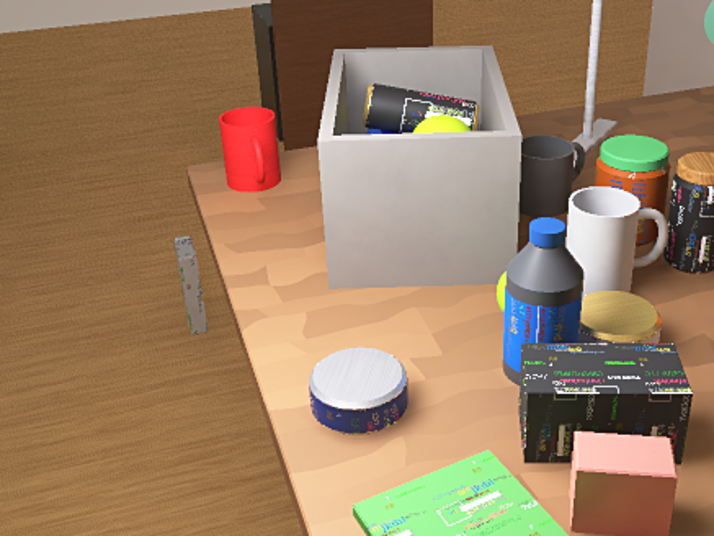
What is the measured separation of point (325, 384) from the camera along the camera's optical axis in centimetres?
78.2

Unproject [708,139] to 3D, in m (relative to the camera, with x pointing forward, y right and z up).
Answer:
(1.280, 0.503, 0.183)

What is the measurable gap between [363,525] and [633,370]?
0.242 metres

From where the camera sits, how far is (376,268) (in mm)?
967

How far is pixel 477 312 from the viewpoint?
927 mm

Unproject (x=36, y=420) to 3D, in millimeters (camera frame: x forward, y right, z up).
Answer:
(2134, -725, -346)

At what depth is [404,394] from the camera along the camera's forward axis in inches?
30.86

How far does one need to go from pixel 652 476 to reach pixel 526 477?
118 mm

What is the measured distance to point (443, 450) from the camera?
2.477 feet

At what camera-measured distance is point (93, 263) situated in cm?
274.9

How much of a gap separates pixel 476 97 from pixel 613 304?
0.405m

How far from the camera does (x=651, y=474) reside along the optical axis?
0.630 metres

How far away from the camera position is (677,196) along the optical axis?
3.085 ft

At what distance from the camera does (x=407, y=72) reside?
115.2 centimetres

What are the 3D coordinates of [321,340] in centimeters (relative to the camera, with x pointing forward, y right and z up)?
(90.0, -3.5, -7.1)
